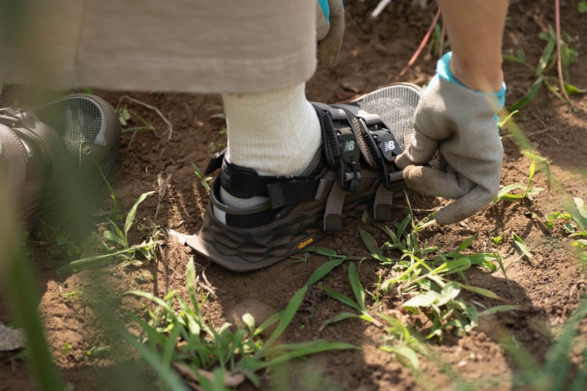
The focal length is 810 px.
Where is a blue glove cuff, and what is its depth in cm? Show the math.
Location: (451, 79)
Edge pixels: (436, 64), (505, 100)
Size in pixels = √((505 − 436)² + (100 − 64)²) = 78 px
Actual size ≈ 7.4 cm
Depth = focal length × actual size / size in pixels = 810 × 7.4 / 78 = 76.8 cm
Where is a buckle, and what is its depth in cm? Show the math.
Location: (348, 159)
Edge pixels: (345, 126), (351, 192)
Size in pixels = √((351 − 345)² + (192 − 126)²) = 66 px
Actual size ≈ 7.1 cm
Depth = focal length × actual size / size in pixels = 810 × 7.1 / 66 = 87.1 cm
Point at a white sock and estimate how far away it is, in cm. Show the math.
Location: (270, 135)
Edge pixels: (226, 203), (303, 82)
Size in pixels = √((303 − 226)² + (203 − 82)²) = 143 px
Actual size ≈ 14.2 cm
Depth = focal length × actual size / size in pixels = 810 × 14.2 / 143 = 80.4 cm
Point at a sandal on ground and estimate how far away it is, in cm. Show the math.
Location: (317, 187)
Edge pixels: (206, 256), (419, 98)
Size in pixels = √((419 − 206)² + (256 − 98)²) = 265 px
Actual size ≈ 28.3 cm
Depth = focal length × actual size / size in pixels = 810 × 28.3 / 265 = 86.5 cm
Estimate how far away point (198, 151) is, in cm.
104.5
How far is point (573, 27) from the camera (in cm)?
121.6
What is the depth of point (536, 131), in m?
1.053
